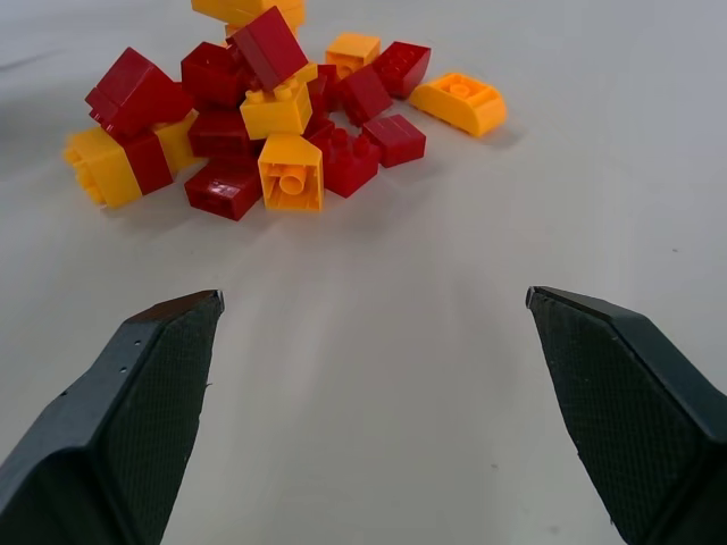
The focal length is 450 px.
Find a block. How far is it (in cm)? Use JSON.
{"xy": [470, 105], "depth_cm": 26.9}
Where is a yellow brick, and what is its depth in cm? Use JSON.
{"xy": [284, 110], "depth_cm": 22.0}
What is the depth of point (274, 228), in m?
0.222
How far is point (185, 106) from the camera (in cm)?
23.3
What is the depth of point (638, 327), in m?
0.073
